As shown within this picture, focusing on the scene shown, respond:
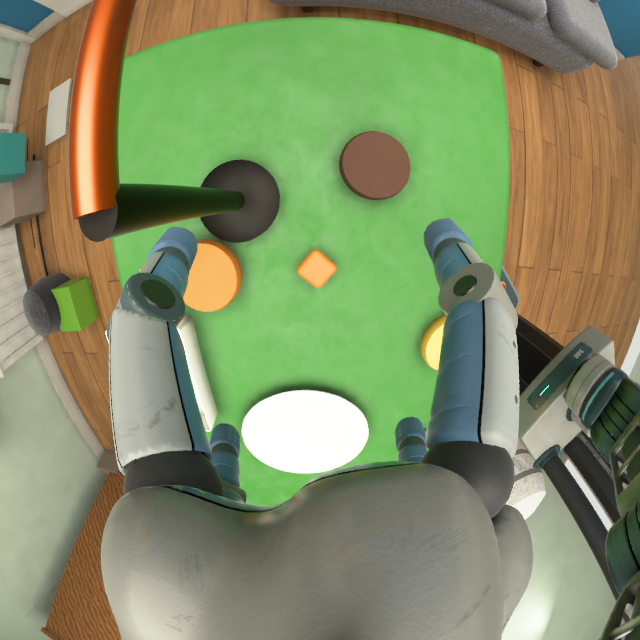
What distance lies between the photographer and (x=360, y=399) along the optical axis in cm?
51.2

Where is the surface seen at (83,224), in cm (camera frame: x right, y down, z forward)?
(-11.4, -4.6, 9.2)

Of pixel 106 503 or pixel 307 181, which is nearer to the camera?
pixel 307 181

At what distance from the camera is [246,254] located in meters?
0.39

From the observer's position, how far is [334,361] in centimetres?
47.3

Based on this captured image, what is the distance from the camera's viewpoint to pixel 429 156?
337 mm

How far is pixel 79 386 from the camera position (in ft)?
4.79

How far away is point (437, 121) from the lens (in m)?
0.31

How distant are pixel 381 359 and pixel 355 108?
16.11 inches

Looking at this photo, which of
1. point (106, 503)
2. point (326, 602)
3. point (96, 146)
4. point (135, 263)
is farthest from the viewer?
point (106, 503)

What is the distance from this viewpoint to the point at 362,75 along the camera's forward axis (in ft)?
0.93

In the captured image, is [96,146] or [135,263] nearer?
[96,146]

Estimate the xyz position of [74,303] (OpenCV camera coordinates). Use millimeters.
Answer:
(-1283, -86, 1036)

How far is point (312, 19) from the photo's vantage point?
0.24 m

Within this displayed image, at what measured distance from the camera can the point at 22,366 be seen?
1.04 metres

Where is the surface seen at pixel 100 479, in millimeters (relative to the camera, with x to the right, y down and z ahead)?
(-1960, 1424, 1610)

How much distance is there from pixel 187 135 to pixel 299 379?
44.6 centimetres

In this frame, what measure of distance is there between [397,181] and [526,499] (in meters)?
1.82

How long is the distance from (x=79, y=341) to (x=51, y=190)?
0.97 metres

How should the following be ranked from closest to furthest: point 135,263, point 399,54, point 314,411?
point 399,54 < point 135,263 < point 314,411

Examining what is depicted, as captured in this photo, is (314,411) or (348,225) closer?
(348,225)

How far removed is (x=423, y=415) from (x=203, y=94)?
0.71m

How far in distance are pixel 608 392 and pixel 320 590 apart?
504 millimetres
